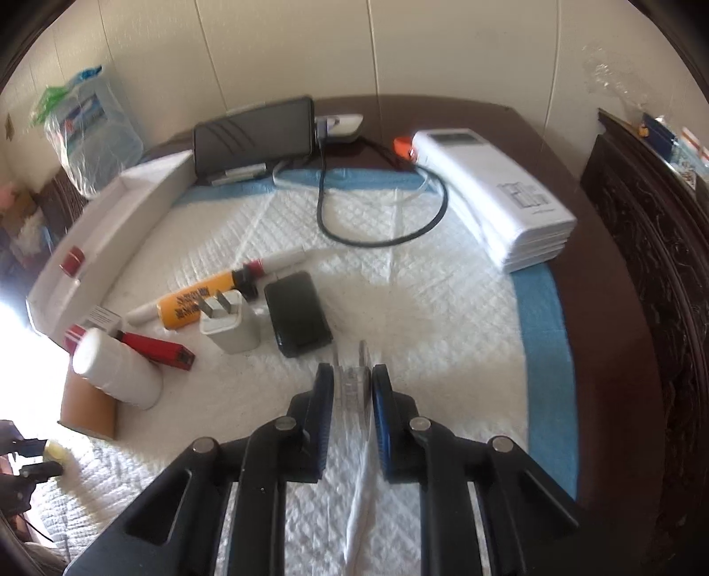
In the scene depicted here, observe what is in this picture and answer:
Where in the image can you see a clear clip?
[353, 383]

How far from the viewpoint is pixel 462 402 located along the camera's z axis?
12.3 centimetres

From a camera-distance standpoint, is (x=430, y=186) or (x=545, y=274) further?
(x=430, y=186)

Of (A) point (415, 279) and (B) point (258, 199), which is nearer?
(A) point (415, 279)

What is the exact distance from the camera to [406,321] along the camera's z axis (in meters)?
0.154

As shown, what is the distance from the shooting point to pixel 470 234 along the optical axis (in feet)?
0.612

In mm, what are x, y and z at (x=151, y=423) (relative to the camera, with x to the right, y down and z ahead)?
(-132, 82, 130)

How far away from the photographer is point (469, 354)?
13.7cm

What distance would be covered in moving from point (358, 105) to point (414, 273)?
0.393 meters

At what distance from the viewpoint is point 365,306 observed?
16.2 centimetres

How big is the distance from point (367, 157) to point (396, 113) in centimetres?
17.1

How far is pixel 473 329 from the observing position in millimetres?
145

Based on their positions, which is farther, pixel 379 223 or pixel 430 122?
pixel 430 122

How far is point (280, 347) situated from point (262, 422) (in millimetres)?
43

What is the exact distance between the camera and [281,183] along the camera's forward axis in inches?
9.76

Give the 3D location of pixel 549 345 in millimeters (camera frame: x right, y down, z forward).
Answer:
(118, 28, 131)

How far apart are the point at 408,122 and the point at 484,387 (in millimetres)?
355

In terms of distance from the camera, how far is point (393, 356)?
0.143 metres
